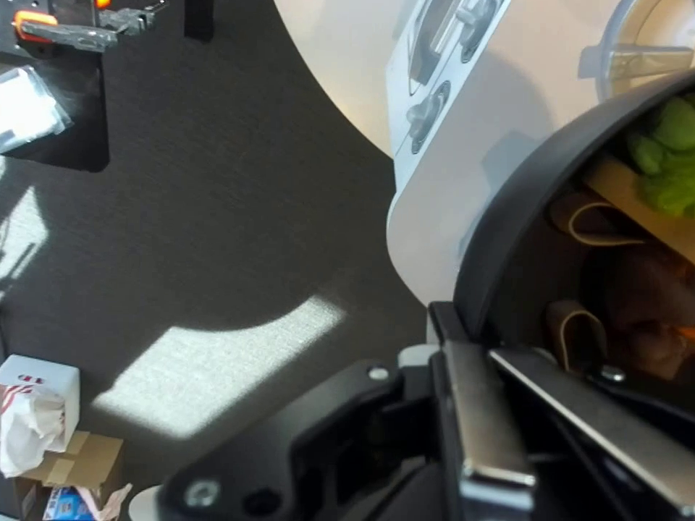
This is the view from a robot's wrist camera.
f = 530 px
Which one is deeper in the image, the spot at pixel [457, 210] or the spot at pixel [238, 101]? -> the spot at pixel [238, 101]
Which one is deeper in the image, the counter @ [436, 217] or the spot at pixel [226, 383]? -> the spot at pixel [226, 383]
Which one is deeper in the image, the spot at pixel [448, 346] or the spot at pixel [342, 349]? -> the spot at pixel [342, 349]
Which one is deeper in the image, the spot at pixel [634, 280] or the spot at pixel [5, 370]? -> the spot at pixel [5, 370]
